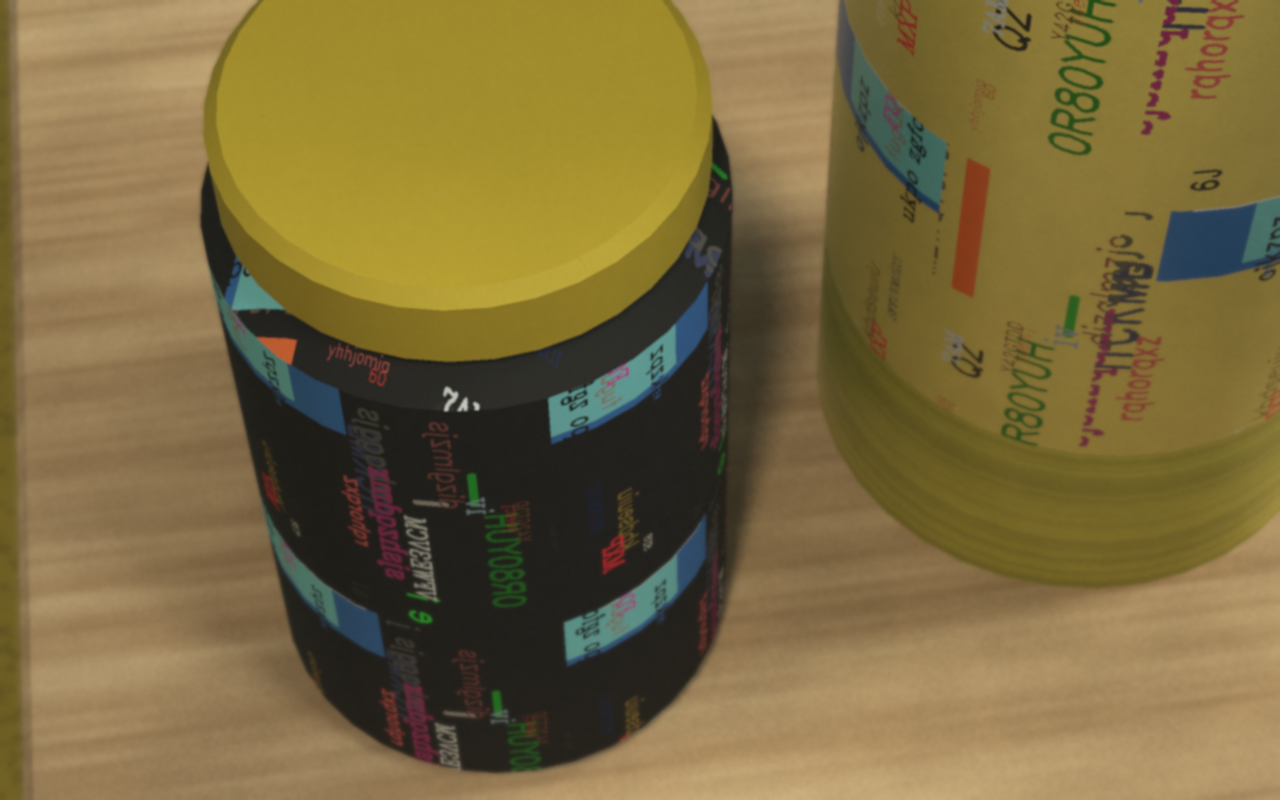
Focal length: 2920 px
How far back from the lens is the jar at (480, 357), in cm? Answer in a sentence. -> It's roughly 37.1 cm from the lens.
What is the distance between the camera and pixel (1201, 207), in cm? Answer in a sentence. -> Its depth is about 39.9 cm.
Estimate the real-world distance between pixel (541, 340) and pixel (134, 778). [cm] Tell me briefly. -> About 13.5 cm, straight-line.
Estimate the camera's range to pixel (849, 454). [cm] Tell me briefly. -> Approximately 49.4 cm.
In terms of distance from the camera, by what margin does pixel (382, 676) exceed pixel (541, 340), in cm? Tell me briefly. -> 7.1 cm, approximately.
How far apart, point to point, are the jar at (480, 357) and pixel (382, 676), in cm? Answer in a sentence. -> That's roughly 8.7 cm.
